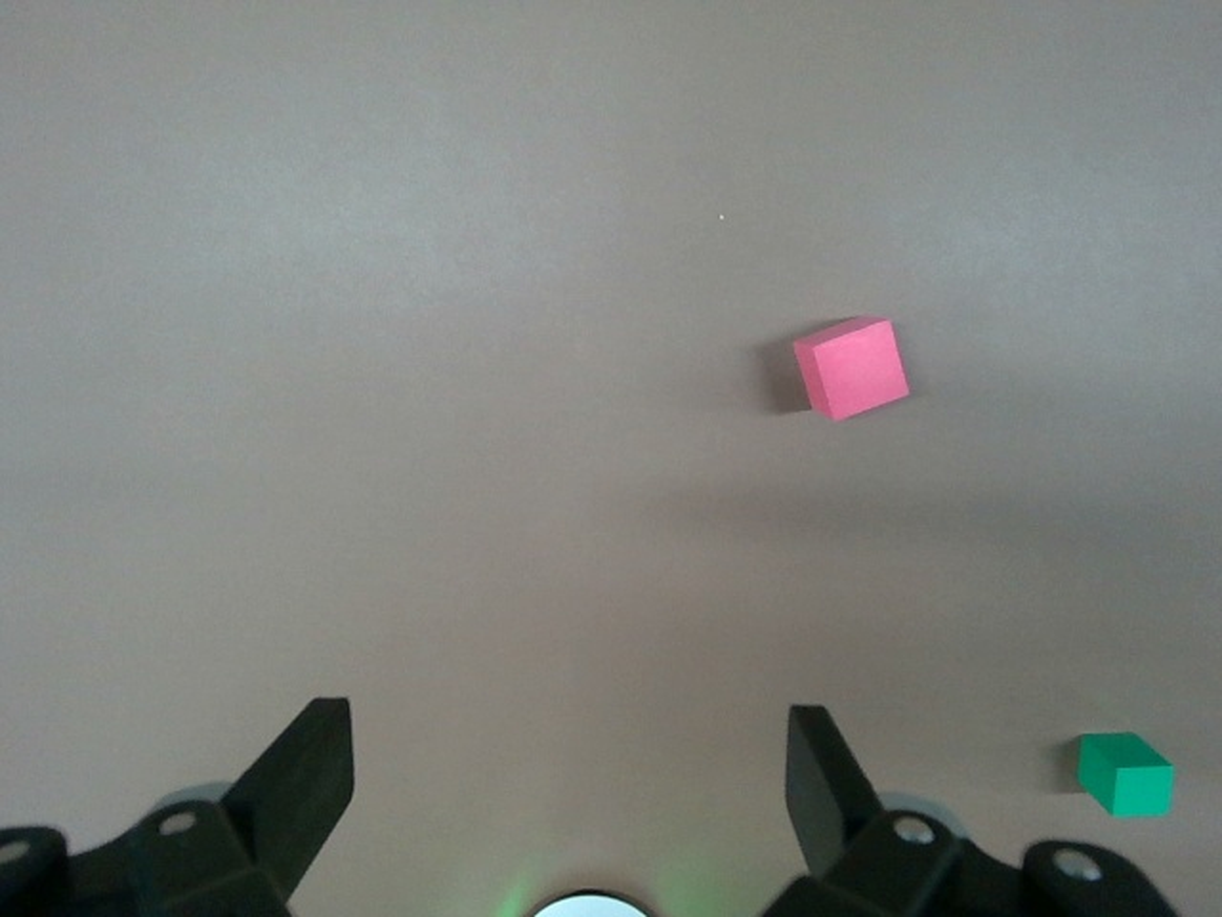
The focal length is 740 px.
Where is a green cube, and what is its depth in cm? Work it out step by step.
Position in the image: (1127, 774)
Edge pixels: (1126, 734), (1126, 816)
Apparent size = 816 - 734 = 82 px
True size ≈ 7.0 cm
Depth = focal length × true size / apparent size = 740 × 7.0 / 82 = 63.2 cm
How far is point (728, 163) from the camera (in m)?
0.567
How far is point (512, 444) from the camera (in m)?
0.617
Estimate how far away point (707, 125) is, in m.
0.561
